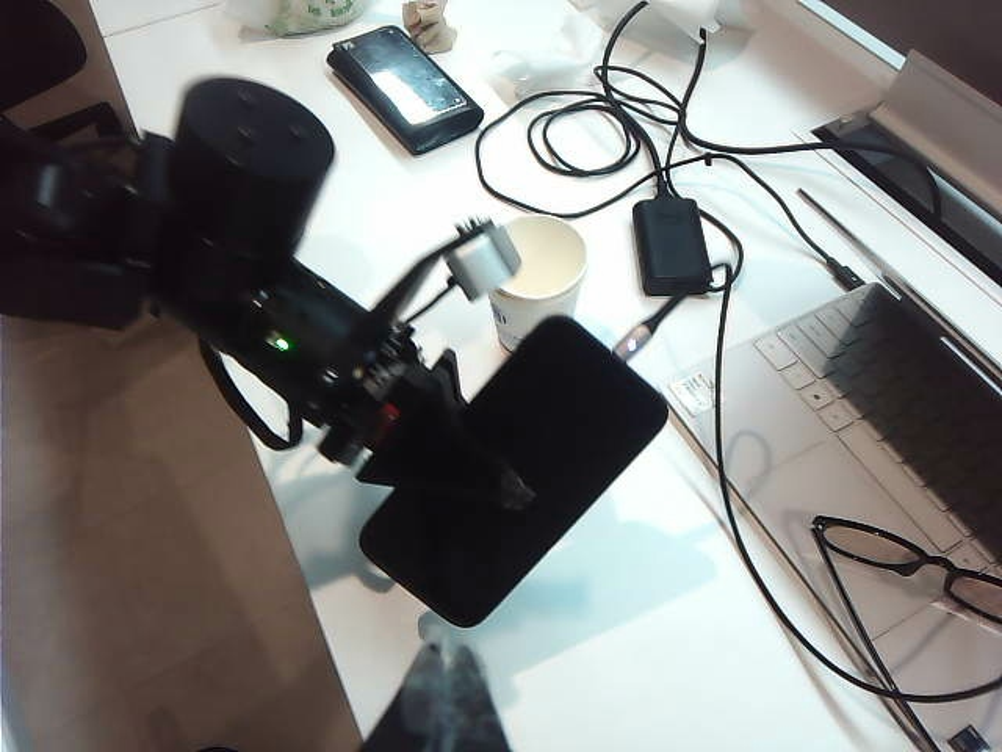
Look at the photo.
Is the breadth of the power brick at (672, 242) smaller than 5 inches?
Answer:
Yep.
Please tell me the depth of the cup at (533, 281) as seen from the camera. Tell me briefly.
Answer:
Roughly 18.8 inches.
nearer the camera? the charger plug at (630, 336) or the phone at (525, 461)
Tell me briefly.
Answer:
The phone, by the look of it.
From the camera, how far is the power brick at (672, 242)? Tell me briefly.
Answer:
Around 22.6 inches.
